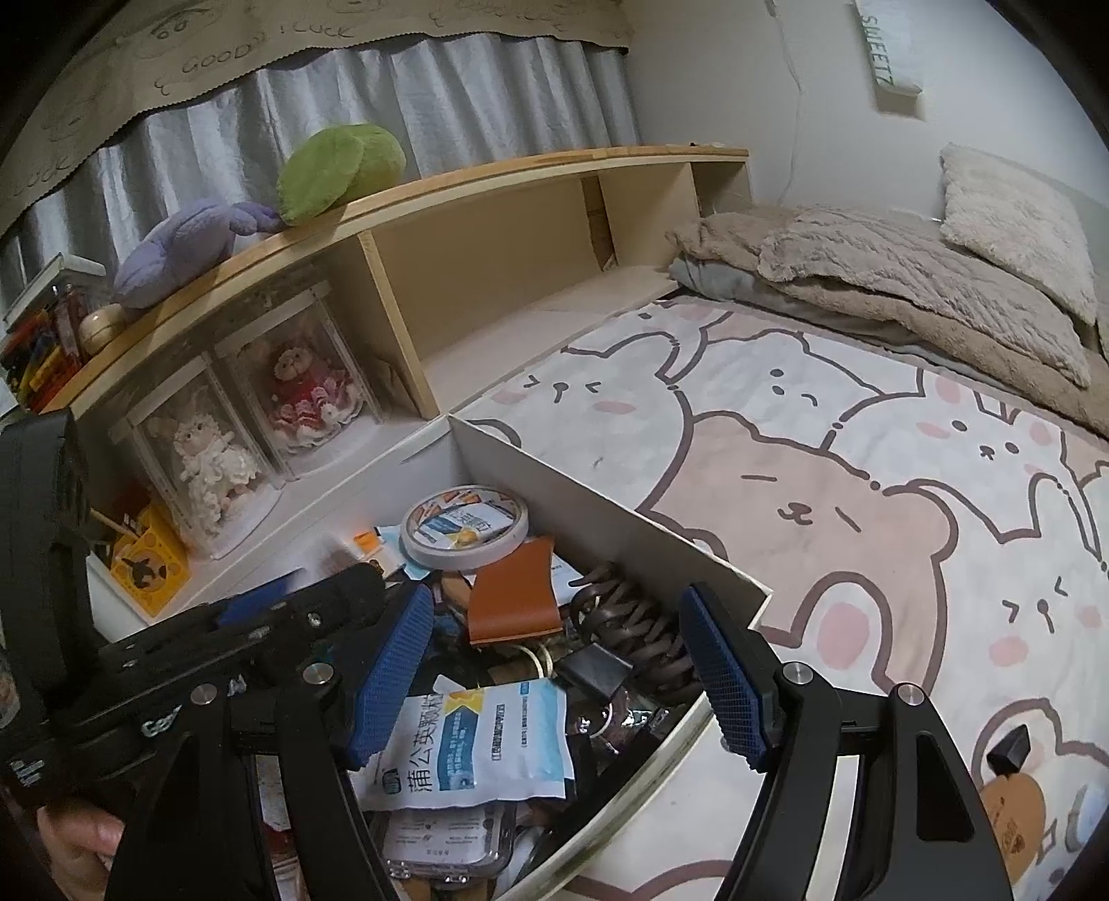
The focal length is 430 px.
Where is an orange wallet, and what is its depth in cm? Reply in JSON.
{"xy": [513, 605], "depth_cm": 20.8}
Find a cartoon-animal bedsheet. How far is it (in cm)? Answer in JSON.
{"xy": [926, 527], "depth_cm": 28.8}
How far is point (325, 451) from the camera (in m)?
0.50
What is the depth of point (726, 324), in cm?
62.2
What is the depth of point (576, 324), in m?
0.67
